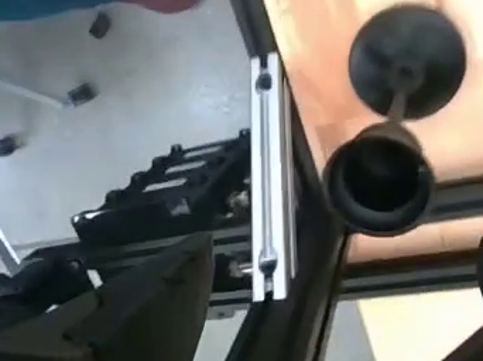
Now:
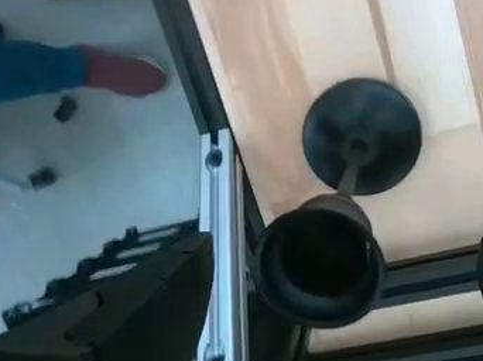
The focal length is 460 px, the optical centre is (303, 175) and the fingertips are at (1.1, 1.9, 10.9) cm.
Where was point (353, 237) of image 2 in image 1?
[407, 160]
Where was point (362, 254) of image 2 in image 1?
[415, 176]
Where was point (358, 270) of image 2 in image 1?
[410, 189]
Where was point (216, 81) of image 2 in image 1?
[265, 4]
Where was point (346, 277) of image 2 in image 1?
[400, 195]
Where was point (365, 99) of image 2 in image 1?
[413, 27]
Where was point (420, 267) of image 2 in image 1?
[463, 188]
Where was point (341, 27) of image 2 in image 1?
out of view
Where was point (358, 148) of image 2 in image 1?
[405, 76]
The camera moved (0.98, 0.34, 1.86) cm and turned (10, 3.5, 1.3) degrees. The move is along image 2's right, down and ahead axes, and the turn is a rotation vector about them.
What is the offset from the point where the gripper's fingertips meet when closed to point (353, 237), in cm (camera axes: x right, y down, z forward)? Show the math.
Same point in image 1: (407, 160)
Lens distortion: small
Without the rotation = (407, 160) rotated by (-10, -3.5, -1.3) degrees = (379, 238)
Parallax in x = 379 − 353 = 26 px
Pixels from centre = 379 − 303 = 76 px
Depth = (focal length × move right − pixels from centre × move ahead) ÷ parallax = (460 × 0.98 − 76 × 1.86) ÷ 26 = (450.8 − 141.36) ÷ 26 = 309.44 ÷ 26 = 11.9 cm
Right of the camera = (x − centre x) × depth ÷ focal length = (353 − 303) × 11.9 ÷ 460 = 1.3 cm
Down from the camera = (y − centre y) × depth ÷ focal length = (237 − 175) × 11.9 ÷ 460 = 1.6 cm
From the fingertips = (right, down, depth) − fingertips = (1.3, 1.6, 11.9) − (1.1, 1.9, 10.9) = (0.2, -0.3, 1.0) cm
Would closing now pinch that exact spot? maybe
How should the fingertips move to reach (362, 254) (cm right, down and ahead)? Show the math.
Same point in image 1: (415, 176)
Lens distortion: small
Without the rotation = (415, 176) rotated by (-10, -3.5, -1.3) degrees = (388, 254)
Parallax in x = 388 − 362 = 26 px
Pixels from centre = 388 − 303 = 85 px
Depth = (focal length × move right − pixels from centre × move ahead) ÷ parallax = (460 × 0.98 − 85 × 1.86) ÷ 26 = (450.8 − 158.1) ÷ 26 = 292.7 ÷ 26 = 11.3 cm
Right of the camera = (x − centre x) × depth ÷ focal length = (362 − 303) × 11.3 ÷ 460 = 1.4 cm
Down from the camera = (y − centre y) × depth ÷ focal length = (254 − 175) × 11.3 ÷ 460 = 1.9 cm
From the fingertips = (right, down, depth) − fingertips = (1.4, 1.9, 11.3) − (1.1, 1.9, 10.9) = (0.3, 0.0, 0.4) cm
Would closing now pinch that exact spot? yes
